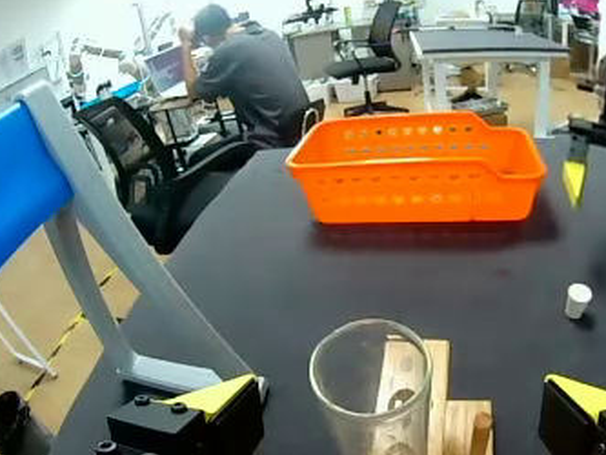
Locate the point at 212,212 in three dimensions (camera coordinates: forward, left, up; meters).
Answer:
(0.588, 0.142, 0.024)

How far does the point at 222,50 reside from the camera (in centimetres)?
157.0

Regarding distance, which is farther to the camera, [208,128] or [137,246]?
[208,128]

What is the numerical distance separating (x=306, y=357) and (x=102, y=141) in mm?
1240

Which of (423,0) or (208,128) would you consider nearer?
(208,128)

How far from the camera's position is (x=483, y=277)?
343mm

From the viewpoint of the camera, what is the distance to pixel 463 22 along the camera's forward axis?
9.135 feet

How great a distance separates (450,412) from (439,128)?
0.384 m

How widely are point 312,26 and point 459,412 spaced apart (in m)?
4.452

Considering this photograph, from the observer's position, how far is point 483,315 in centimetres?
30.5

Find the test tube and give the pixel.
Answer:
(375,421)

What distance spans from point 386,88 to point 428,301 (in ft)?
12.233

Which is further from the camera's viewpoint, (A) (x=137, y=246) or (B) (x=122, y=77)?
(B) (x=122, y=77)

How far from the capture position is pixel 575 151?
11.20 inches

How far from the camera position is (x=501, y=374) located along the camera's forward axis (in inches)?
9.97

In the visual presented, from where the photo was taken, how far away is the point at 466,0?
13.113 ft

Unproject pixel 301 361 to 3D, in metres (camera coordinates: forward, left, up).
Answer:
(0.321, 0.005, -0.115)

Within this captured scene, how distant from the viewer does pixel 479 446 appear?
17.4cm
